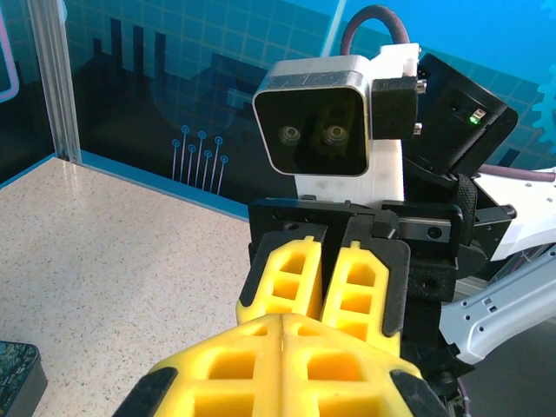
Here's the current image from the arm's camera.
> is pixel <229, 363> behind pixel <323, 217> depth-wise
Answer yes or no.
no
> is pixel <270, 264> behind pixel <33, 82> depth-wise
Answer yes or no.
no
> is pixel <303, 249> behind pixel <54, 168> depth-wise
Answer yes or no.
no
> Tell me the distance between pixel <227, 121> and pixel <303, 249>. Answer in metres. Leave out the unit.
0.582
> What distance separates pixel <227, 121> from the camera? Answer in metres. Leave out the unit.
0.674
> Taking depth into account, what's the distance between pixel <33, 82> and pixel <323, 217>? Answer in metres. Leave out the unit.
0.740
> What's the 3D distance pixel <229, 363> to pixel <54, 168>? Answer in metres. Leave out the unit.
0.793
